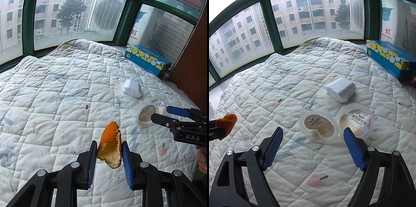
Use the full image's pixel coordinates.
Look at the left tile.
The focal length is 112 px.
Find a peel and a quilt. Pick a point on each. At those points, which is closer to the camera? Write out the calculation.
Peel: pixel (110, 144), depth: about 11.0 cm
Quilt: pixel (44, 104), depth: about 24.7 cm
Comparison: 11.0 < 24.7
Answer: peel
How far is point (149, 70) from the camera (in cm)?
49.4
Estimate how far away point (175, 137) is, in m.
0.134
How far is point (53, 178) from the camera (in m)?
0.065
